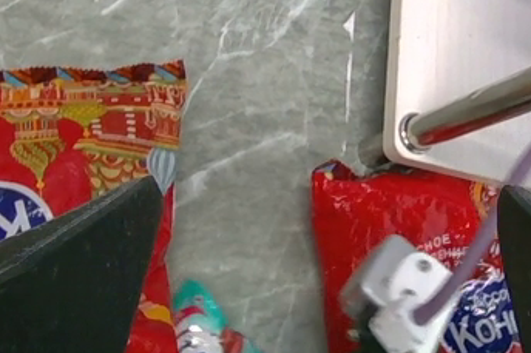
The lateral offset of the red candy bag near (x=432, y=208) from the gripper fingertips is 6 cm right.
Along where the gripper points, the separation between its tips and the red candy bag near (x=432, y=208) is 15 cm.
